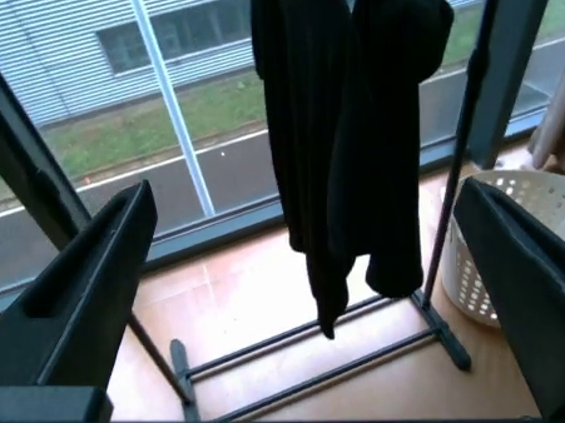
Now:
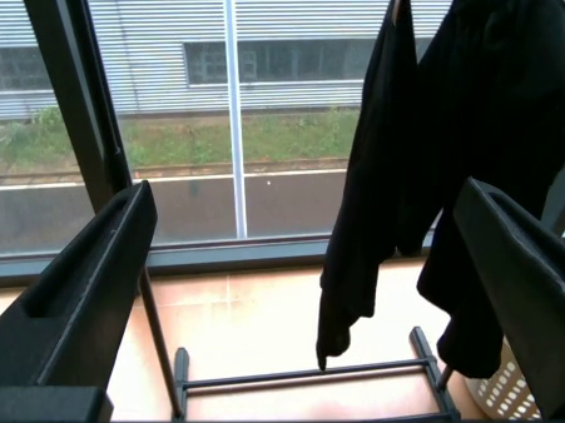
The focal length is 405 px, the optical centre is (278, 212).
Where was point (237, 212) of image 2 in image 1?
[198, 191]
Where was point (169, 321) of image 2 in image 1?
[155, 318]
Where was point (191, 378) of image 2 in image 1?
[191, 365]
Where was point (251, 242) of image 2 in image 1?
[220, 217]
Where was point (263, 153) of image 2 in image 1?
[210, 125]
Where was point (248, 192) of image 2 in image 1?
[204, 168]
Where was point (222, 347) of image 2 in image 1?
[217, 326]
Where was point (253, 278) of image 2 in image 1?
[230, 252]
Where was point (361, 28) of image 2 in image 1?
out of view
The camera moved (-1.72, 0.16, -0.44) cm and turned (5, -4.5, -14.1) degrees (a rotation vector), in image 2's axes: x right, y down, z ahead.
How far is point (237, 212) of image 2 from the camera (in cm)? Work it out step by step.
Match in image 1: (198, 191)
Lens distortion: small
With the camera's turn undone = (198, 191) rotated by (-5, 4.5, 14.1) degrees = (234, 211)
Parallax in x = 234 − 237 = -3 px, too small to triangulate
Depth by eye ≈ 153.9 cm
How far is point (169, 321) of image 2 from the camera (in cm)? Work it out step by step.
Match in image 1: (155, 318)
Lens distortion: small
With the camera's turn undone = (155, 318) rotated by (-5, 4.5, 14.1) degrees = (160, 324)
Parallax in x = 160 − 169 = -9 px, too small to triangulate
Depth by eye ≈ 144.1 cm
